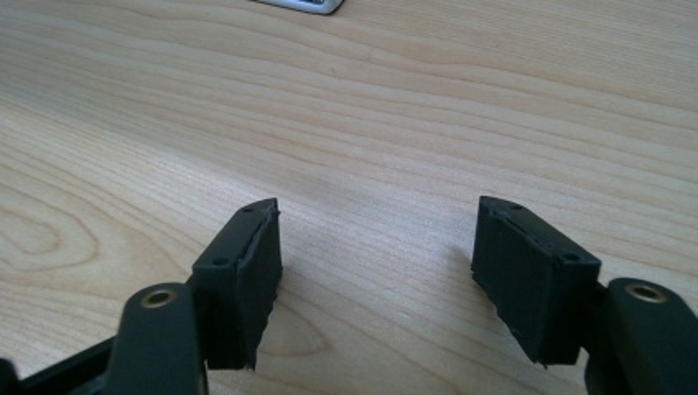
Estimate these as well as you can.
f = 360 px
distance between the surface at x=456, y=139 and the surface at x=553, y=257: 7.9 centimeters
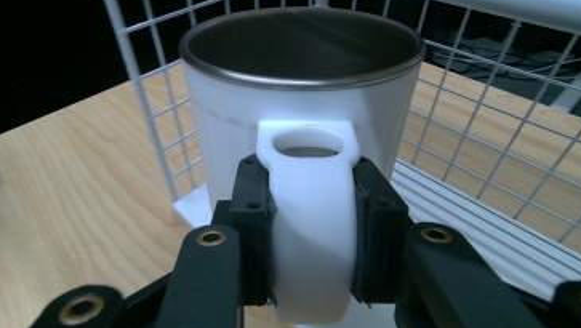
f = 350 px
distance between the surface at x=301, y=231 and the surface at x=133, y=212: 22.3 centimeters
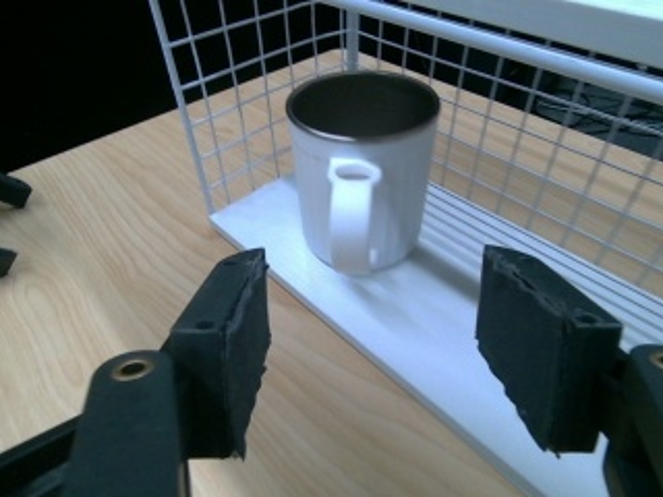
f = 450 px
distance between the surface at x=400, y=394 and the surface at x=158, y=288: 18.0 centimeters
